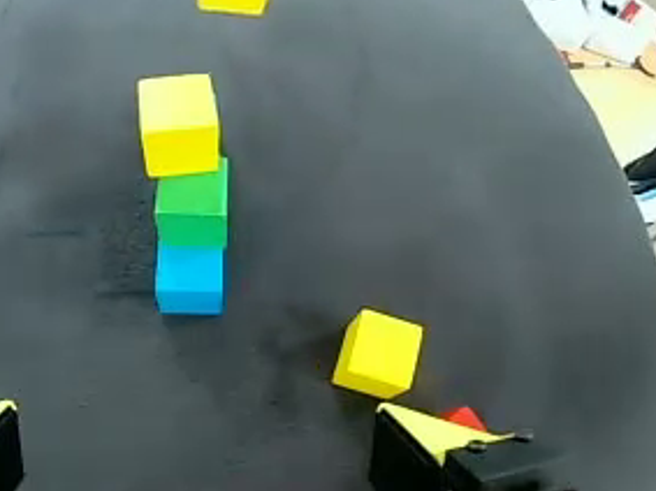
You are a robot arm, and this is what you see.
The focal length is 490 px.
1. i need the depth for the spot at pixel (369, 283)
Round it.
26 centimetres
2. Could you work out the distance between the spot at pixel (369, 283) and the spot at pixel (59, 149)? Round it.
20 centimetres
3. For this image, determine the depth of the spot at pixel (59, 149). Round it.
26 centimetres
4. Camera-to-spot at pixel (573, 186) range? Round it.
34 centimetres
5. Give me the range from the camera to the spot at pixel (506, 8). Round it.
44 centimetres
